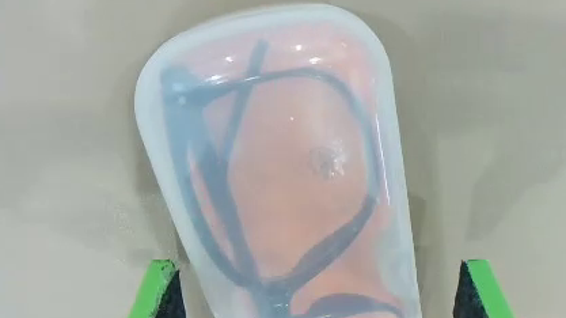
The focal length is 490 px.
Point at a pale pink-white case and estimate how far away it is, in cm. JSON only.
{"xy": [278, 208], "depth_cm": 12.5}
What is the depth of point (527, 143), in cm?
15.3
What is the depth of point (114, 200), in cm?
14.1
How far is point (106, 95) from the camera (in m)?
0.128
